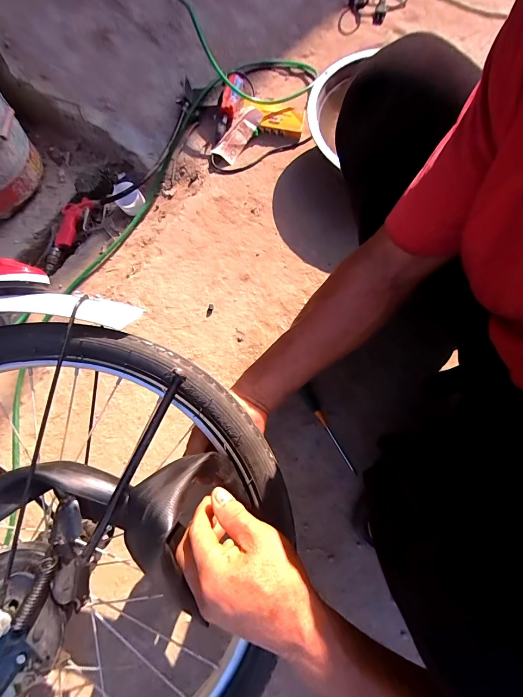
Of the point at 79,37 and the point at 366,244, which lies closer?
the point at 366,244

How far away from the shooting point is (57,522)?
26.6cm

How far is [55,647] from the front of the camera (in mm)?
255

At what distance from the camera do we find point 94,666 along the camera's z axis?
48.3cm

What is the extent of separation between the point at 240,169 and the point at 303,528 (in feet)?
2.536

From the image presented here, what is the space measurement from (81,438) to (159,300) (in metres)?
0.305

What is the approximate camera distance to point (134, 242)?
2.244ft

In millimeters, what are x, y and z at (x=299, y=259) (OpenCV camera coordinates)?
(85, -198, 673)

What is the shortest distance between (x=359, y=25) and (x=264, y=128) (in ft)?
1.458

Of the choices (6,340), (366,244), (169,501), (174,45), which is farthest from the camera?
(174,45)

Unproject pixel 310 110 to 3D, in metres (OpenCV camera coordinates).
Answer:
(0.108, -0.522, 0.664)

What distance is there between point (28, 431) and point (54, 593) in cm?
40.1

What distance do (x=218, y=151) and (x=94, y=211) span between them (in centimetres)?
31.9

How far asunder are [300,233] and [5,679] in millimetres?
776

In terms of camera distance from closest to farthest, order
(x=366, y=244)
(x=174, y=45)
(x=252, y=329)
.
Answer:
(x=366, y=244) → (x=252, y=329) → (x=174, y=45)

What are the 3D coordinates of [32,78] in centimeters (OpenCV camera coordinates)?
(-50.1, -59.1, 66.3)

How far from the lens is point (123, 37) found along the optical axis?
692 millimetres

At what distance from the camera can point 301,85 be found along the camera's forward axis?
2.555ft

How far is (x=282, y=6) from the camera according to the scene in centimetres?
80.7

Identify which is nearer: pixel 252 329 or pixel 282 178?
pixel 252 329

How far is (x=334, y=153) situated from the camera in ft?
2.384

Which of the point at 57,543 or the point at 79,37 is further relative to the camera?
the point at 79,37

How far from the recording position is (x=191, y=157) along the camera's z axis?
71.8 centimetres
